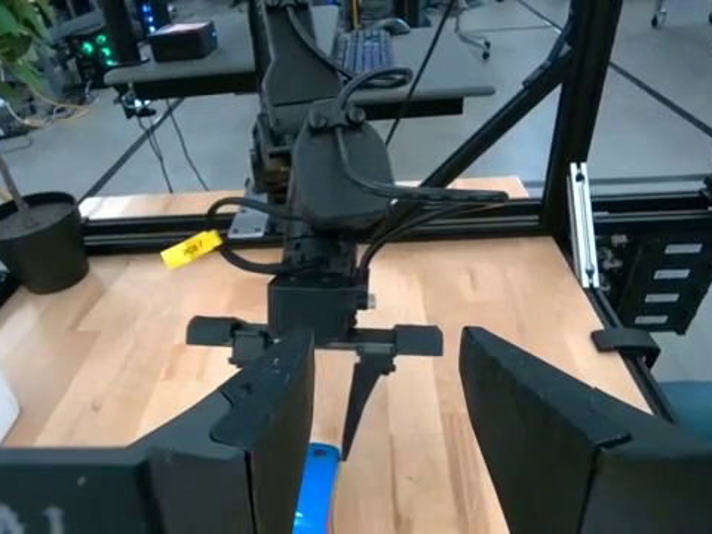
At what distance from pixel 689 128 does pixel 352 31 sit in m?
2.862

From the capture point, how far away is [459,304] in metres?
0.564

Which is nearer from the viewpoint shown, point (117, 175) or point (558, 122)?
point (558, 122)

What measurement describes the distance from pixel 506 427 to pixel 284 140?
0.311 m

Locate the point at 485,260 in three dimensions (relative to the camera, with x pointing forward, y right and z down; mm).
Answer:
(632, 169, -8)

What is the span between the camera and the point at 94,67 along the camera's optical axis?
4.920 m

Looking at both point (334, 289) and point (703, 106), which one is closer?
point (334, 289)

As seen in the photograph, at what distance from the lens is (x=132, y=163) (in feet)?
10.382

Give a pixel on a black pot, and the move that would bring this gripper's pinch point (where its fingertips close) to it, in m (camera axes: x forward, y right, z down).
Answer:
(27, 236), offset (0.452, -0.402, -0.057)

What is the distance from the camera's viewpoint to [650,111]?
3.433m

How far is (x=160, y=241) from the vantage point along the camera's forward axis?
682 millimetres

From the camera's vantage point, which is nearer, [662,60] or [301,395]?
[301,395]

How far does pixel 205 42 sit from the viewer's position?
3.356 ft

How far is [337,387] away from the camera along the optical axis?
1.555ft

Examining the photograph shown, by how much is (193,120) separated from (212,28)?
2775 mm

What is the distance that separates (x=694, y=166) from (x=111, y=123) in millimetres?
4174

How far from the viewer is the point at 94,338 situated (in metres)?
0.548

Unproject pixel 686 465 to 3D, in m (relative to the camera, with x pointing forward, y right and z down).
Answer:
(0.045, 0.031, 0.019)
